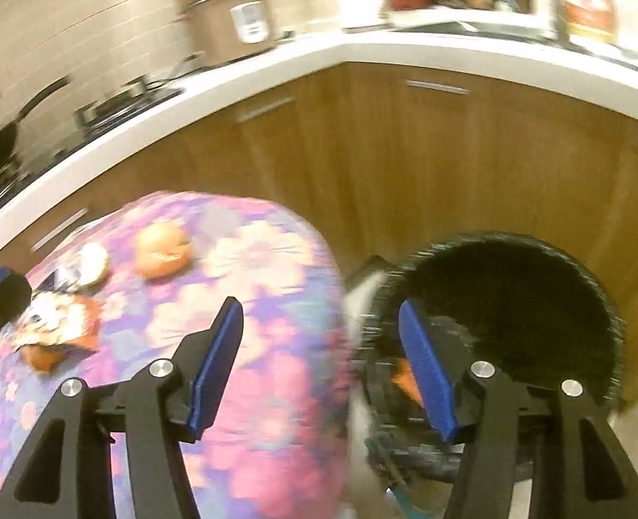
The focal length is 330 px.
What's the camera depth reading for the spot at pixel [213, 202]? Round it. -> 41 centimeters
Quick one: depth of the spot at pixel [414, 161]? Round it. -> 75 centimeters
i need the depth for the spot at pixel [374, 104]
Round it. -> 73 centimeters
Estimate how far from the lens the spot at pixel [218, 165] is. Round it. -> 65 centimeters
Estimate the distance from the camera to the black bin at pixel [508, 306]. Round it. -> 37 centimeters
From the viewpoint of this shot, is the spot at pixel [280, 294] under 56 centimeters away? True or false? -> true
